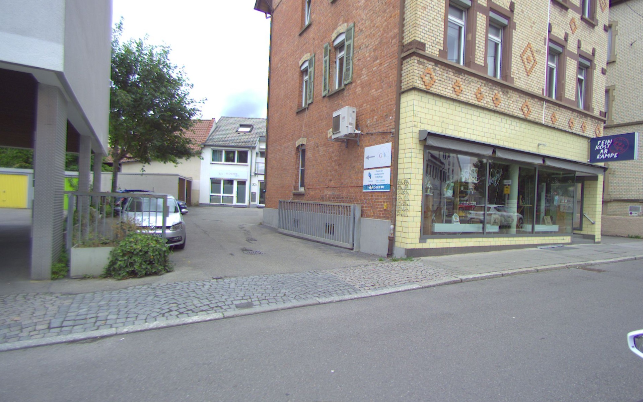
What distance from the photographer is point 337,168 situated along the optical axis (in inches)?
430

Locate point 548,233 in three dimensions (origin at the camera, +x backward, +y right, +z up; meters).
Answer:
(-11.42, 7.77, -1.01)

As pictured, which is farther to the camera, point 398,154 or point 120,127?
point 120,127

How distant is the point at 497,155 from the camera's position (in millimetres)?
9827

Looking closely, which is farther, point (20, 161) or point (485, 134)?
point (20, 161)

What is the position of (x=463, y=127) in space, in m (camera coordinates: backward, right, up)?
(-9.05, 3.82, 2.01)

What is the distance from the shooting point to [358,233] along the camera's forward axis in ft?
31.6

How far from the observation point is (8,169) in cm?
2152

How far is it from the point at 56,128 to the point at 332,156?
291 inches

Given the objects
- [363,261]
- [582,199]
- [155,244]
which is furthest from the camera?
[582,199]

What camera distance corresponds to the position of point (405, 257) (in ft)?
25.8

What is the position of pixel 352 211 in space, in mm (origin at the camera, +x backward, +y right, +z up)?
(-9654, 848, -229)

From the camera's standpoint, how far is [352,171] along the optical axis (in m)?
10.2

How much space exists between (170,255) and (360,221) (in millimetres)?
5074

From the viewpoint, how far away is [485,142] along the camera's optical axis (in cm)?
951

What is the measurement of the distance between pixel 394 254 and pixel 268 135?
35.1 ft

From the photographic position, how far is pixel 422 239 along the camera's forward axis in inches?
330

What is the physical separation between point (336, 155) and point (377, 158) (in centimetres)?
222

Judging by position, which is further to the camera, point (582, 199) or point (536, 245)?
point (582, 199)

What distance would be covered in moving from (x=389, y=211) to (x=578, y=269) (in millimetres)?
4425

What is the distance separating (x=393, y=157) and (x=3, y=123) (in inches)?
436

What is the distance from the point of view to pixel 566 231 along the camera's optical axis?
12056 mm

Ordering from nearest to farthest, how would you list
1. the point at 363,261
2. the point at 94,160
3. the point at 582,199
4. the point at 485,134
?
1. the point at 363,261
2. the point at 485,134
3. the point at 582,199
4. the point at 94,160
